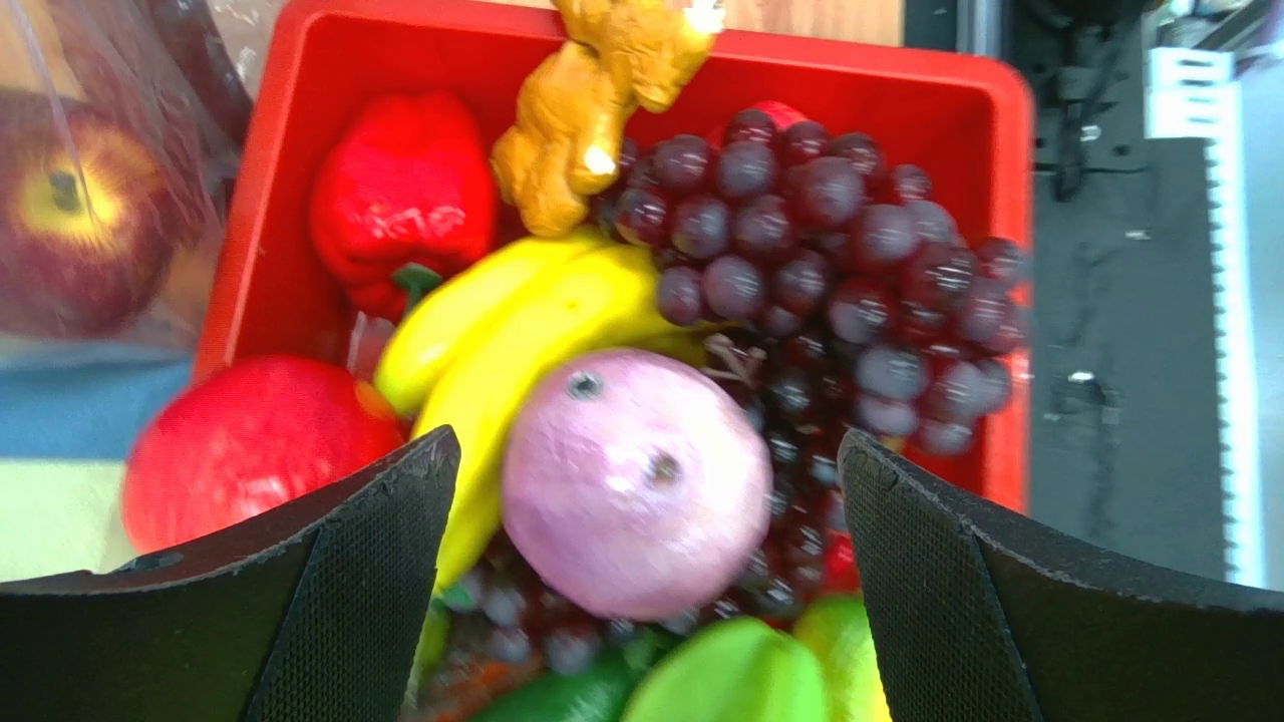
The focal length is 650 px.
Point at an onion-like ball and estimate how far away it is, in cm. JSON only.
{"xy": [634, 482], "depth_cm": 17.3}
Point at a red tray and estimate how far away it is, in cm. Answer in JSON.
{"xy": [920, 91], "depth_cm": 25.4}
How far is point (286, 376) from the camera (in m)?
0.194
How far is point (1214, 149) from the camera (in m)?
0.321
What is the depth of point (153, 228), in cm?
20.5
